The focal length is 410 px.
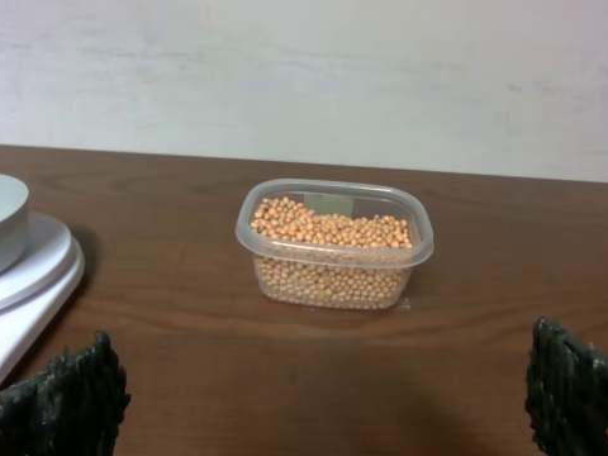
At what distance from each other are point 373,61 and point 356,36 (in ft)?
0.13

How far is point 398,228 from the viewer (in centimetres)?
37.5

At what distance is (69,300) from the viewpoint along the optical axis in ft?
1.15

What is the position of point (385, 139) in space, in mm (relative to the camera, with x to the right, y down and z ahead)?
(121, -129, 599)

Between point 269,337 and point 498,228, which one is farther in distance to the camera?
point 498,228

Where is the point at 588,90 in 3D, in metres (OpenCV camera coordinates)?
(0.394, -0.190, 0.551)

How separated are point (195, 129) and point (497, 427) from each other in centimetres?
51.6

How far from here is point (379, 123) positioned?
58.7cm

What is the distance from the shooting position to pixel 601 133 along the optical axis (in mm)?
583

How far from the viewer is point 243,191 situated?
0.53 metres

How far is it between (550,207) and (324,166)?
0.31 meters

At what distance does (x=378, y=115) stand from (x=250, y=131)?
7.29 inches

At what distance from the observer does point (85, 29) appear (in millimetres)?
530

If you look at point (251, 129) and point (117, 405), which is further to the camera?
point (251, 129)

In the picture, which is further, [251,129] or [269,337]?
[251,129]

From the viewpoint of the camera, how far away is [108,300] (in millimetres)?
351

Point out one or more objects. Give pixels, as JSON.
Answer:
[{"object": "beans", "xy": [335, 241]}, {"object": "clear tub", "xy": [408, 255]}]

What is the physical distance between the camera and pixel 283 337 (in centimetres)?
32.5
